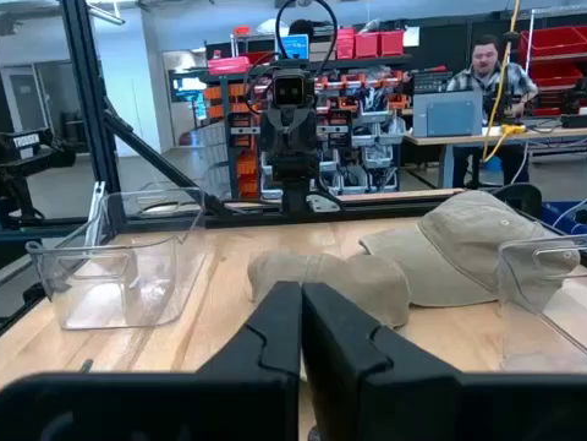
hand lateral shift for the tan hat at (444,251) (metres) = right: 0.201
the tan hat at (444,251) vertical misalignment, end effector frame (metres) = down: 0.134
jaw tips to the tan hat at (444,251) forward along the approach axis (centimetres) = 32.0
